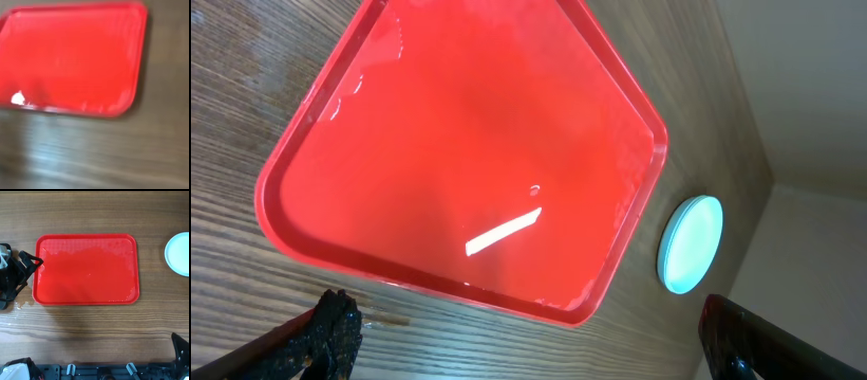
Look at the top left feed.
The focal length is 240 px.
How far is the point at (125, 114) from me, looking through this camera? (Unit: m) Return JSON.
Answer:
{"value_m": 0.462}
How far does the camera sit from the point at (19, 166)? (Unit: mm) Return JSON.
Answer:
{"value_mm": 471}
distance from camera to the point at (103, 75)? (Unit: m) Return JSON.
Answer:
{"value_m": 0.511}
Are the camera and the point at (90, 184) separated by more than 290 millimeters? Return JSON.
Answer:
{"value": true}
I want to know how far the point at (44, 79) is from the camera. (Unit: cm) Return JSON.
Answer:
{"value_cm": 54.8}
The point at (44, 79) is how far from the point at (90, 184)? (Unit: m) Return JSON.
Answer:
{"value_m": 0.250}
